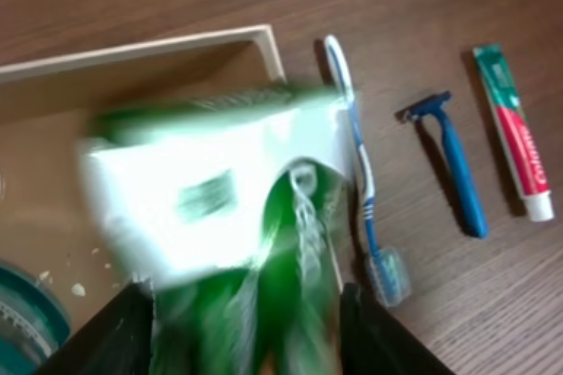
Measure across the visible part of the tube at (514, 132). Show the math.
True span ≈ 14.4 cm
Opposite edges: (485, 45), (544, 221)
Span in pixels = √((544 - 485)² + (221 - 45)²) = 186 px
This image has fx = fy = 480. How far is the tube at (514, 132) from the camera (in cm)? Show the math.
Distance = focal length · true span / span in pixels = 480 · 14.4 / 186 = 37.2 cm
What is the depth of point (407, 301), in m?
0.34
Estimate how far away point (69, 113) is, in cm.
27.5
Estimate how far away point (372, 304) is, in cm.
8.1
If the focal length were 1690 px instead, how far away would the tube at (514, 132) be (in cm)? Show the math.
Distance = focal length · true span / span in pixels = 1690 · 14.4 / 186 = 130.8 cm
